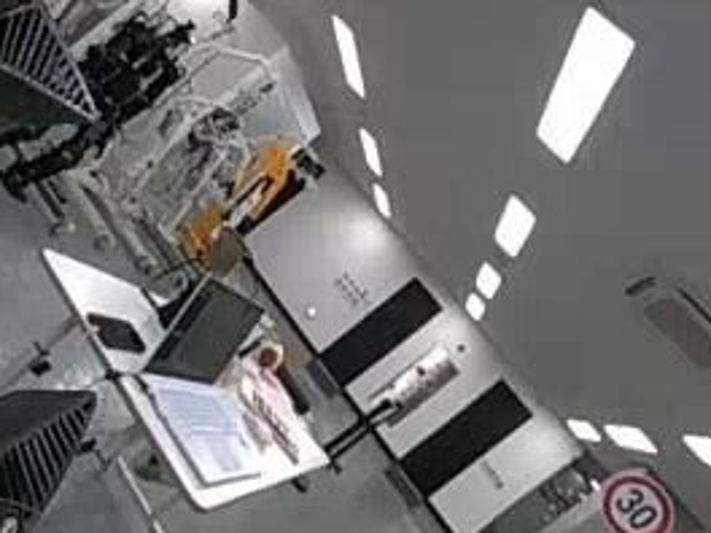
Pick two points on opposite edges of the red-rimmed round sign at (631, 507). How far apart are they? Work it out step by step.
Physical size ≈ 46.4 cm
Edge pixels: (604, 507), (674, 507)
Size in the image = 674 − 604 = 70 px
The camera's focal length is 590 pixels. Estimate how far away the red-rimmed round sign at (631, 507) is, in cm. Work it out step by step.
Depth = focal length × physical size ÷ size in the image = 590 × 46.4 ÷ 70 = 391.1 cm
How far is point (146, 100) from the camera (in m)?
3.387
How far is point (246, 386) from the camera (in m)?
1.689
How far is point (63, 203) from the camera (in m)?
3.921
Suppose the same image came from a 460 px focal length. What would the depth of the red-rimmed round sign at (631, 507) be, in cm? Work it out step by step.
Depth = focal length × physical size ÷ size in the image = 460 × 46.4 ÷ 70 = 304.9 cm
